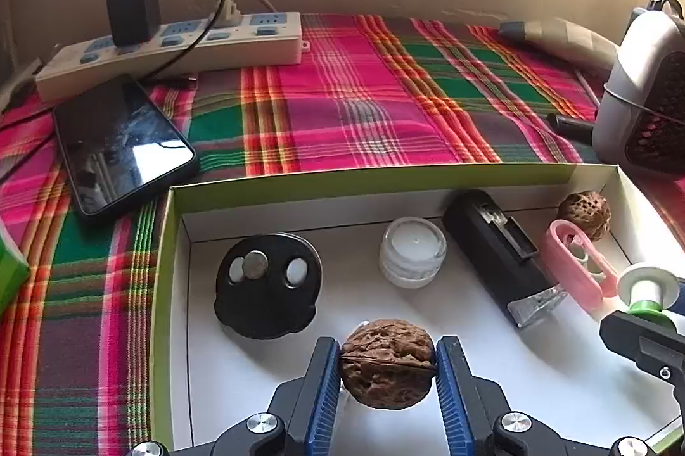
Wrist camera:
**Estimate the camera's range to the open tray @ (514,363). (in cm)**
15.4 centimetres

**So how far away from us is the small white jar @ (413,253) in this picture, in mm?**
160 millimetres

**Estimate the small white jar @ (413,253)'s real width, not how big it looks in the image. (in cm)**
2.7 centimetres

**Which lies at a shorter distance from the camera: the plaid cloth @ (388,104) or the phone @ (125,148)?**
The phone

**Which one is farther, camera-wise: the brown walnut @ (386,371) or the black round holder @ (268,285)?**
The black round holder

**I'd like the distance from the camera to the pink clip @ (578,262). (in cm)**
17.2 centimetres

